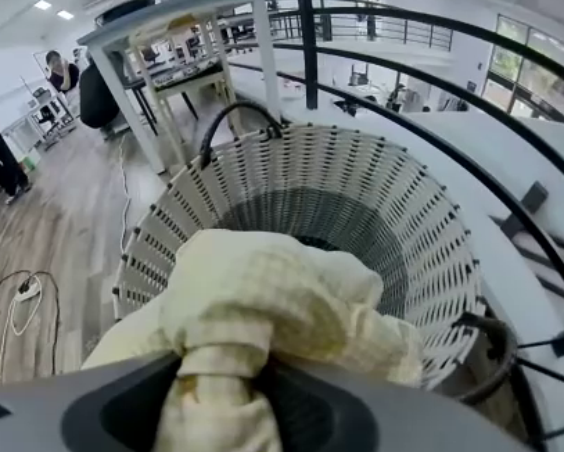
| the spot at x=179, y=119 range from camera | 1512 millimeters |
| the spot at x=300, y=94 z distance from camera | 1277 millimeters |
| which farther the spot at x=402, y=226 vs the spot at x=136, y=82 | the spot at x=136, y=82 |
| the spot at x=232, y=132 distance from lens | 1266 millimeters |
